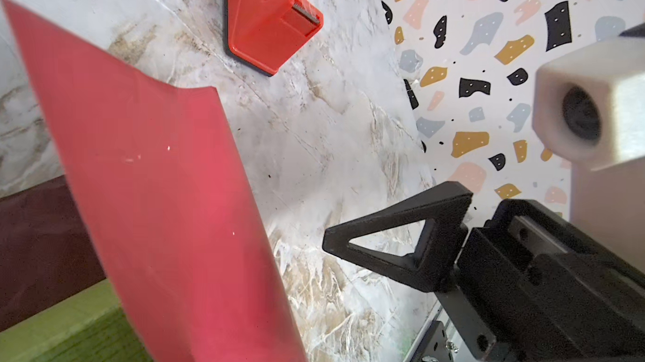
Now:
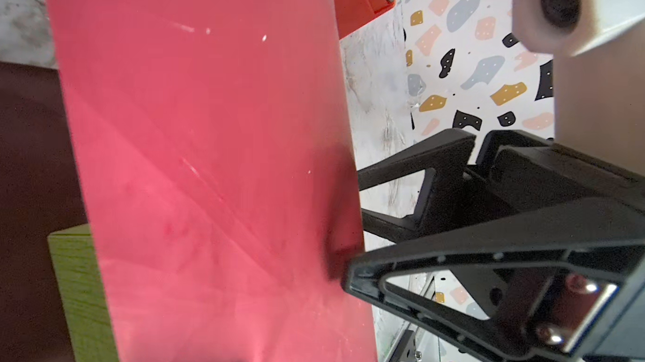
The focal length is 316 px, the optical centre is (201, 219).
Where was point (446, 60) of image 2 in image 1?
[438, 28]
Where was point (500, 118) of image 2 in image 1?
[511, 76]
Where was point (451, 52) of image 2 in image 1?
[443, 19]
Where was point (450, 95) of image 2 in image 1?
[450, 64]
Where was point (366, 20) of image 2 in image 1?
[301, 43]
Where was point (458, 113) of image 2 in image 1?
[463, 81]
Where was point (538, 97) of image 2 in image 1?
[549, 46]
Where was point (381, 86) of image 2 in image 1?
[359, 80]
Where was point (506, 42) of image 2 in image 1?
out of view
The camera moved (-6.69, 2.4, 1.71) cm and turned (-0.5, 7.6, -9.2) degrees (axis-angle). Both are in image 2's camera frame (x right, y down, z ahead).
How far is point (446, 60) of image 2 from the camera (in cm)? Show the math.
Same point in image 1: (438, 28)
Lens distortion: small, but non-square pixels can throw off triangulation
Estimated depth: about 56.0 cm
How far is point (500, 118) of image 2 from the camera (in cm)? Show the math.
Same point in image 1: (511, 76)
Lens distortion: small, but non-square pixels can throw off triangulation
Estimated depth: about 53.1 cm
